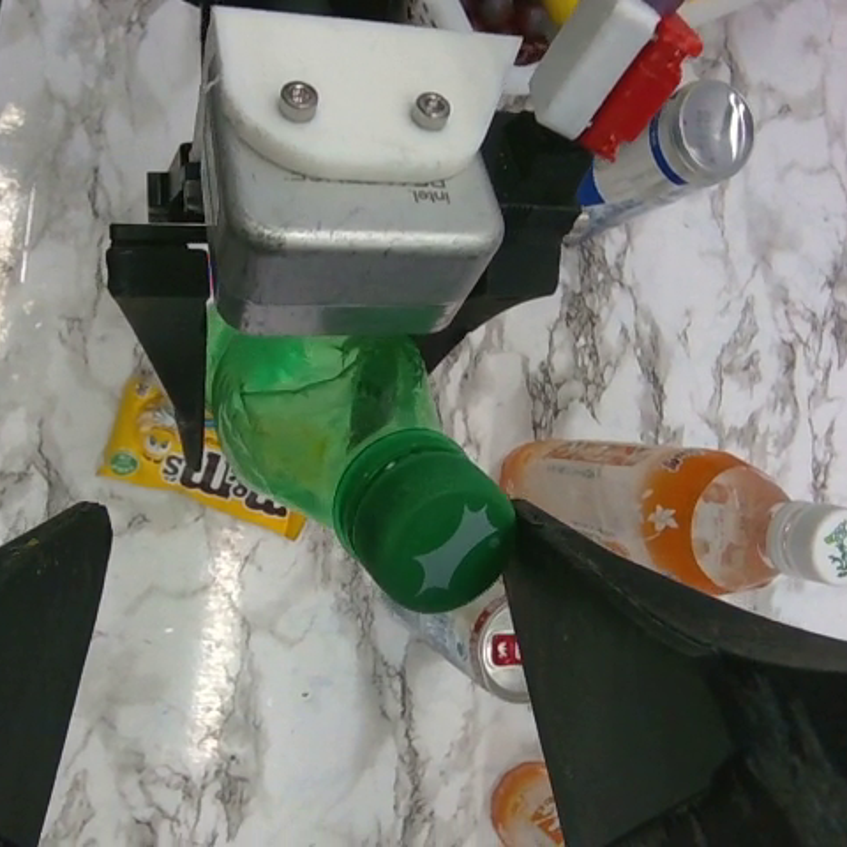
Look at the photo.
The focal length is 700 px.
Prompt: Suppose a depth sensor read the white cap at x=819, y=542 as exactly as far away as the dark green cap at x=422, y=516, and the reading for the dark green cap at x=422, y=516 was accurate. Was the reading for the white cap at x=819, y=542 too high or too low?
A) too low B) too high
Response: A

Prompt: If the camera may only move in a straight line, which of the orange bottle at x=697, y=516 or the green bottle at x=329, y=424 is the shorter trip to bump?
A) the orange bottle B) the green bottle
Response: B

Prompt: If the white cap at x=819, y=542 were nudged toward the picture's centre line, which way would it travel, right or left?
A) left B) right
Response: A

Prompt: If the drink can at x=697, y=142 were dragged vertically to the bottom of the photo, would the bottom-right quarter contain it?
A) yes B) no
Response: A

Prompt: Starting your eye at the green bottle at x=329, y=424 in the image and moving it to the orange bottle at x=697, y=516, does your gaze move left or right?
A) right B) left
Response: A

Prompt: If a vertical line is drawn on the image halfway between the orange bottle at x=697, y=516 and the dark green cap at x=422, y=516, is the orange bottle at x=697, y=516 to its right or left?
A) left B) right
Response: B

